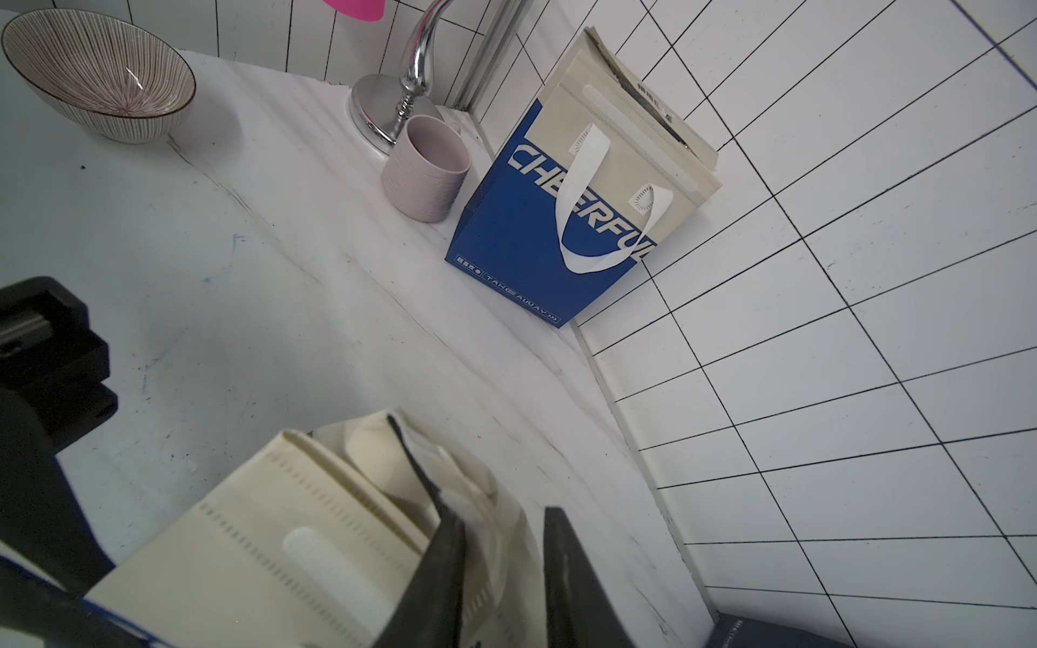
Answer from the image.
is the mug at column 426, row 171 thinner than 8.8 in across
yes
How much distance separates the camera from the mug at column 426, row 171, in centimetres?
44.2 cm
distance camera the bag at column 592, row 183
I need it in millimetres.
385 mm
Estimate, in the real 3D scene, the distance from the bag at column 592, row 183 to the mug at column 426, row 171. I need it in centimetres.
19.9 cm
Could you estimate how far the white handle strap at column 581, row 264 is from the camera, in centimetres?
44.5 cm
